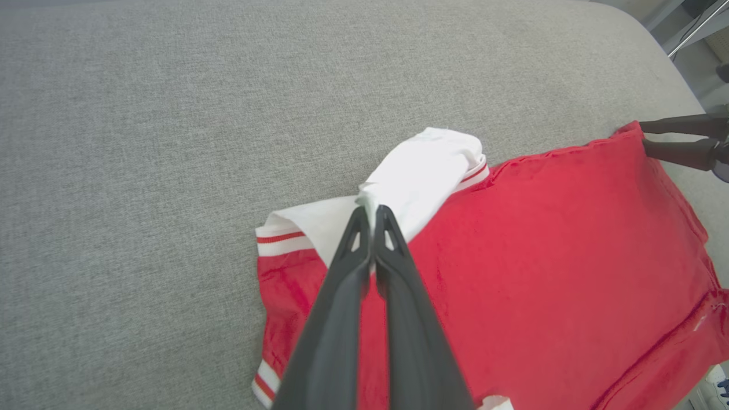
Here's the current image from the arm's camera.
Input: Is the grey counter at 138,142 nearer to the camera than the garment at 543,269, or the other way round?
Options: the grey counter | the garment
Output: the grey counter
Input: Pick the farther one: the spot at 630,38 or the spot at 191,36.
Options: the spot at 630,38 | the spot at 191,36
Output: the spot at 630,38
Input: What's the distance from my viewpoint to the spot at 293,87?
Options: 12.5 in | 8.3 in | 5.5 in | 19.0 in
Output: 8.3 in
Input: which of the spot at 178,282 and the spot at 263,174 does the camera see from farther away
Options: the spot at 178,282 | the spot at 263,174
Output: the spot at 263,174
